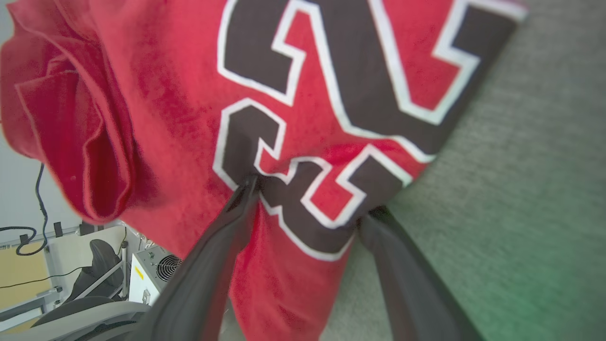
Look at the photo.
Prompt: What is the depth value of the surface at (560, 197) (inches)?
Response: 2.0

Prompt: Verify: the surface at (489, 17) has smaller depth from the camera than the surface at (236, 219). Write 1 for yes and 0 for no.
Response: 1

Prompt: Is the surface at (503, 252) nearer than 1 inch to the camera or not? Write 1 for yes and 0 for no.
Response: 0

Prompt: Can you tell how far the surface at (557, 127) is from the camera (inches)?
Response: 2.0

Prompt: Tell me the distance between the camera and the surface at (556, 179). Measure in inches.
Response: 2.0

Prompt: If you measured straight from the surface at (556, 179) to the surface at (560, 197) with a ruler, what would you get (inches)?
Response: 0.2

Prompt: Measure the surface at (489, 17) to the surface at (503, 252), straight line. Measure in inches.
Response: 2.4

